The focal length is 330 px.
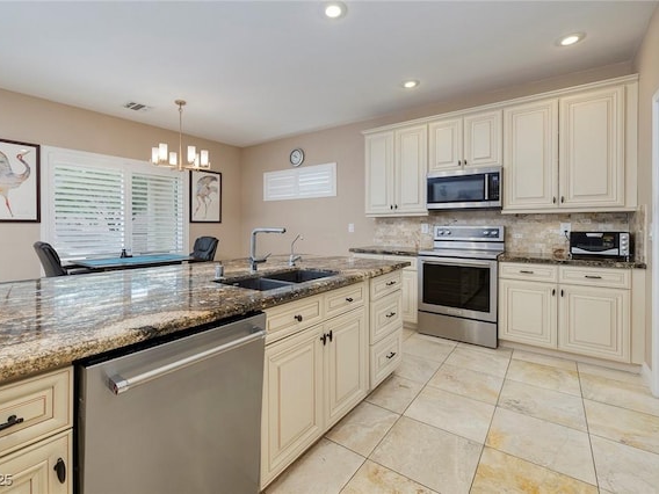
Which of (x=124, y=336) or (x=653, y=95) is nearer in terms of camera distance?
(x=124, y=336)

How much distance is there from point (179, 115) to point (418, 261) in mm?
3598

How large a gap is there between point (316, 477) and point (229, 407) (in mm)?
704

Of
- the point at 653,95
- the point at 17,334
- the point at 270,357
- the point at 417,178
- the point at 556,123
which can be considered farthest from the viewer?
the point at 417,178

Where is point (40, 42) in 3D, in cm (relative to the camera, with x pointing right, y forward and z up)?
(-232, 254, 164)

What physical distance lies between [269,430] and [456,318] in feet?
8.28

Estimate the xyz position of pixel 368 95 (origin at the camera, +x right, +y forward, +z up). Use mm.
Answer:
(437, 3744, 1723)

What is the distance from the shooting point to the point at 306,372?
1649 millimetres

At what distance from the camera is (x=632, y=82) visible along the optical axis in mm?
2765

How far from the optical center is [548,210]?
3160 mm

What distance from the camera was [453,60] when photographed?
9.77 ft

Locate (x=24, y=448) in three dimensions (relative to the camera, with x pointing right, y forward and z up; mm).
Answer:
(-744, 772, -492)

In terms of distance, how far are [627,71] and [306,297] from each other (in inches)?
143

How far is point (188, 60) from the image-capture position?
9.46 ft

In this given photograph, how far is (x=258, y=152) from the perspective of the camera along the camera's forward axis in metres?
5.82

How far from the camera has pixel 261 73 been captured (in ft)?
10.4

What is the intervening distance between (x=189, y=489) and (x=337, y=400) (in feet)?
3.10

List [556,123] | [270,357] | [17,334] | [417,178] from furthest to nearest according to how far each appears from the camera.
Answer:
[417,178] > [556,123] > [270,357] > [17,334]

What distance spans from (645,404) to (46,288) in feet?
12.0

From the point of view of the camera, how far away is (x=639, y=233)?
2751 millimetres

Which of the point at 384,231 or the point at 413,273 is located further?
the point at 384,231

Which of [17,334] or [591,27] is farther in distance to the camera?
[591,27]

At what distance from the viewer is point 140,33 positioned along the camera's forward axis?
8.06 ft
